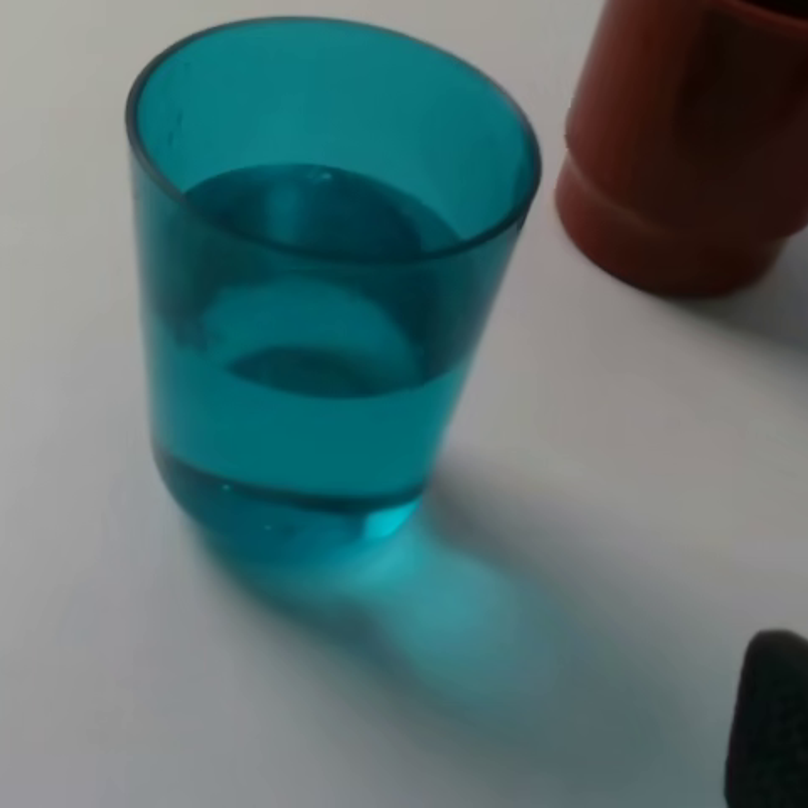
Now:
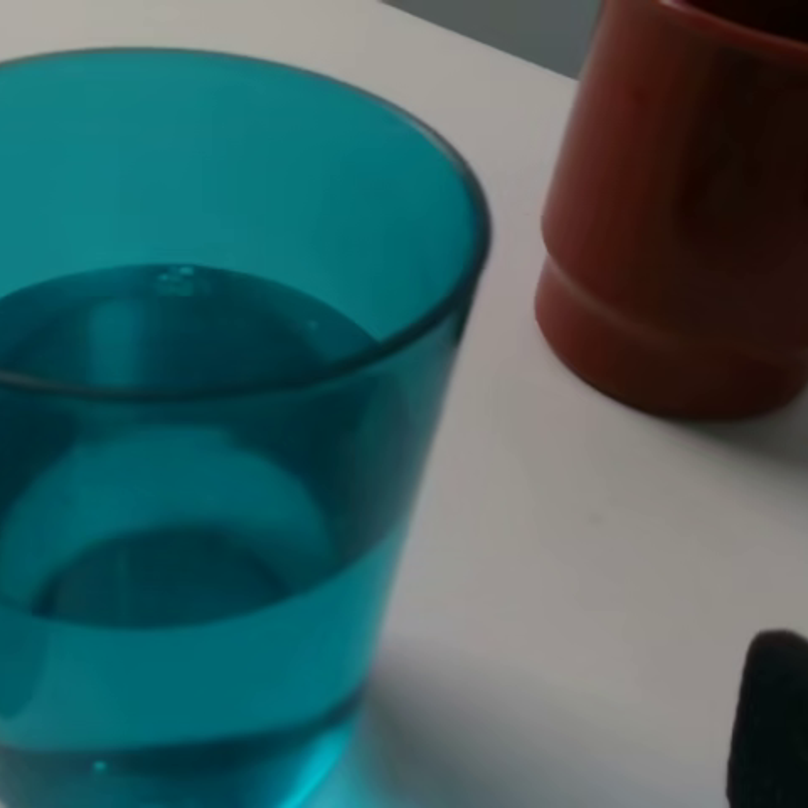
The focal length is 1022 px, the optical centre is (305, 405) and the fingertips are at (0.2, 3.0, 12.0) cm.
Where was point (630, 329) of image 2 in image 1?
[631, 221]
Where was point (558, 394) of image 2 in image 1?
[572, 274]
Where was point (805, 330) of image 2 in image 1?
[773, 225]
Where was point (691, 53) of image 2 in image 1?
[686, 11]
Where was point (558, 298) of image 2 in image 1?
[574, 193]
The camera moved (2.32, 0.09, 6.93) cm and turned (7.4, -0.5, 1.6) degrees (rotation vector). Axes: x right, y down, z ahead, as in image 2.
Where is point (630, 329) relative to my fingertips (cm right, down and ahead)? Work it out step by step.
Match in image 1: (631, 221)
Lens distortion: small, but the point shifts too little to triangulate reliably
Depth ~ 23.4 cm
Right of the camera = (x - centre x) * depth / focal length = (630 - 305) * 23.4 / 1022 = 7.4 cm
Down from the camera = (y - centre y) * depth / focal length = (329 - 405) * 23.4 / 1022 = -1.7 cm
From the fingertips = (right, down, depth) - fingertips = (7.4, -1.7, 23.4) - (0.2, 3.0, 12.0) = (7.2, -4.7, 11.4) cm
Between the fingers? no
